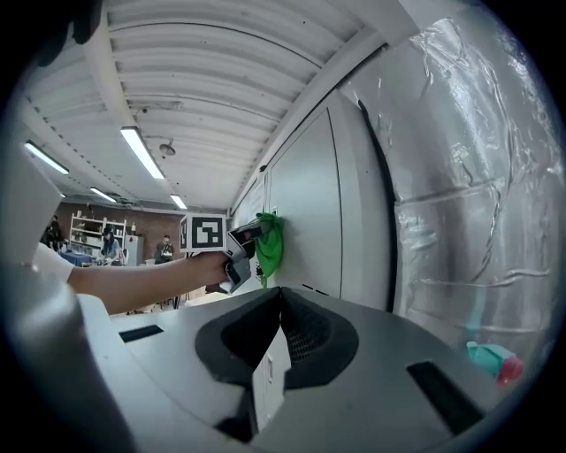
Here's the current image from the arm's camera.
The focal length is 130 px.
What distance is point <266, 196> from the camera at (cm)?
Answer: 44.1
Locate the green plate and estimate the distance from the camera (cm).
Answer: not visible
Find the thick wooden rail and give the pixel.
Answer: not in frame
Would you say the cloth is behind point <302, 239>, depth-wise, from the camera's view? Reply YES or NO.
Answer: YES
I'm trying to tell which is farther from the camera, point <210, 216> or point <369, 254>.
Answer: point <210, 216>
